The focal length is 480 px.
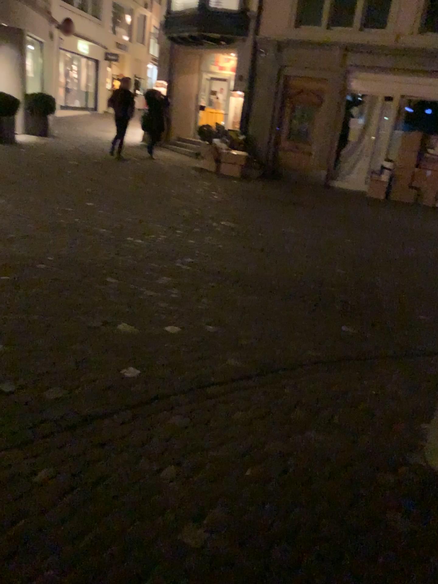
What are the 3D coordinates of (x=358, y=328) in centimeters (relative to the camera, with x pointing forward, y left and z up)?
(371, -108, -33)

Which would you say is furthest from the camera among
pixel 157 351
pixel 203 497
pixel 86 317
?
pixel 86 317

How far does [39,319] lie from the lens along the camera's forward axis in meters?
3.07

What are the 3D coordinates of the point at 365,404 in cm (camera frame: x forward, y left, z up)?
(264, -81, -65)

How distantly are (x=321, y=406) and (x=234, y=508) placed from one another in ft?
3.06

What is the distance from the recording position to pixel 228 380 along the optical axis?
2711mm

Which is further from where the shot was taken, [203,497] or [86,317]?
[86,317]

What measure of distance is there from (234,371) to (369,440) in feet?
2.77

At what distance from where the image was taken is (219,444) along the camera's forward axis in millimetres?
2158

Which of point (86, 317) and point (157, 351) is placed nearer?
point (157, 351)

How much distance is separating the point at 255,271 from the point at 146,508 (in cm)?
316

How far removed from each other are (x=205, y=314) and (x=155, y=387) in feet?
3.50

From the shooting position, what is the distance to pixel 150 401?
242 centimetres

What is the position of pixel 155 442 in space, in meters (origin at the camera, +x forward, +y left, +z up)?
(2.12, 0.28, -0.69)

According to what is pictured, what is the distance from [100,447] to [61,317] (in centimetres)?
131

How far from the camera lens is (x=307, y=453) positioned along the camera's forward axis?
2.16m

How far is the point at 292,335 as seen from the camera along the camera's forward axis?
3.42m

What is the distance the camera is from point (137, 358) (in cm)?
280

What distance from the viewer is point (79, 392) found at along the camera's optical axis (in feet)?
7.91

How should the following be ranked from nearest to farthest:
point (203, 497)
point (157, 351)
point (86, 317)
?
point (203, 497) → point (157, 351) → point (86, 317)

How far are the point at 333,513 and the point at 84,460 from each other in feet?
3.29

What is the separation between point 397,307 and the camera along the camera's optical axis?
4.27m
